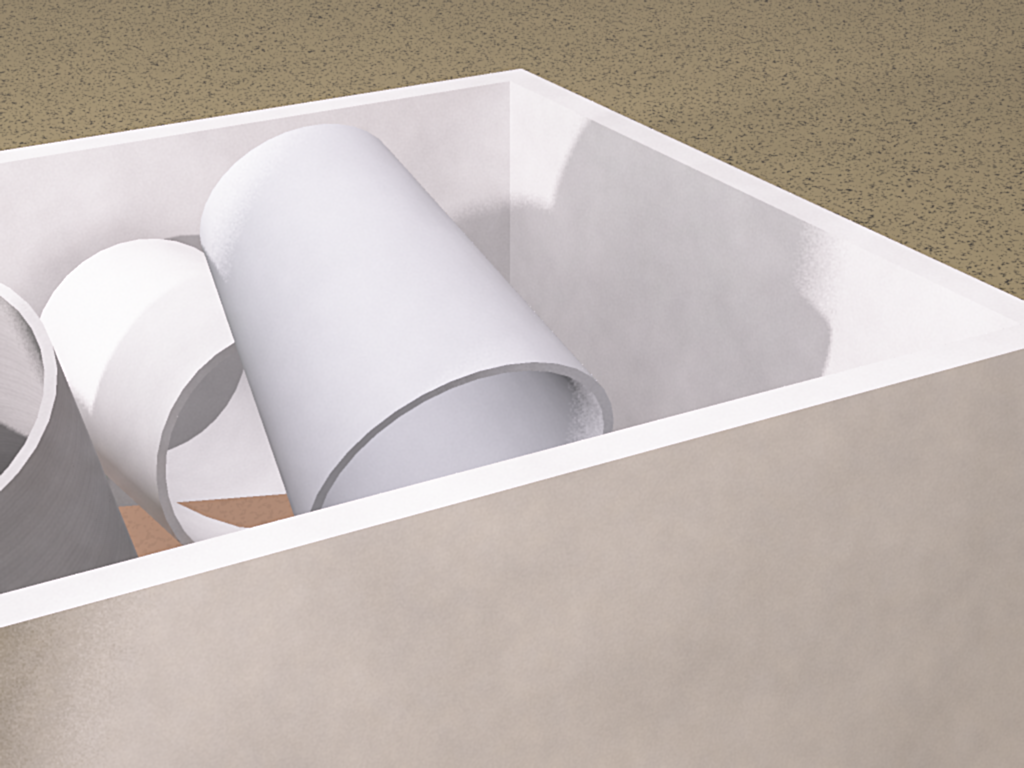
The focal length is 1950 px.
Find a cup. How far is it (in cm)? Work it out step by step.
Location: (379, 325)
Endpoints: (239, 354), (493, 267)
Size in the image = sqrt((493 - 239)**2 + (354 - 267)**2) = 268 px
True size ~ 7.3 cm
Depth = focal length * true size / size in the image = 1950 * 7.3 / 268 = 53.1 cm
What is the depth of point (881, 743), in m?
0.545
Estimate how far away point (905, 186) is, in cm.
130.7
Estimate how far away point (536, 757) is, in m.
0.478
